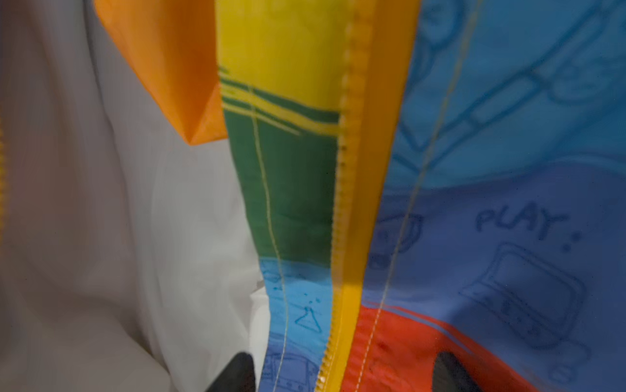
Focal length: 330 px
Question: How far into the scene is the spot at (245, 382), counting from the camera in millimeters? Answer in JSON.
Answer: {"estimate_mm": 93}

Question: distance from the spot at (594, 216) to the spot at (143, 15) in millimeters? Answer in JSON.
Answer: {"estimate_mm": 106}

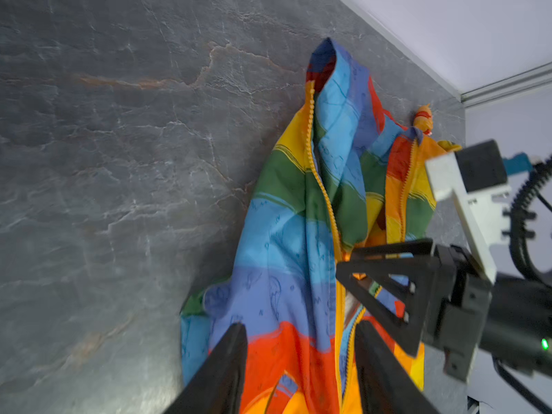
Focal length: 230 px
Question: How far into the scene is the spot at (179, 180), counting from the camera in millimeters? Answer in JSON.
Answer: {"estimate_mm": 200}

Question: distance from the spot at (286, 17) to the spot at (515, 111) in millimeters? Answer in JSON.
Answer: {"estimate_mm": 578}

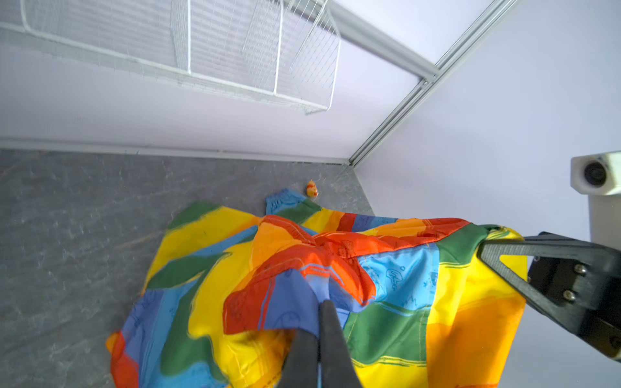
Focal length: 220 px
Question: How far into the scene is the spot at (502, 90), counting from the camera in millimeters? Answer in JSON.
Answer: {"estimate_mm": 550}

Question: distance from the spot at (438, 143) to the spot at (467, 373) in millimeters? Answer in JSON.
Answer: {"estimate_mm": 636}

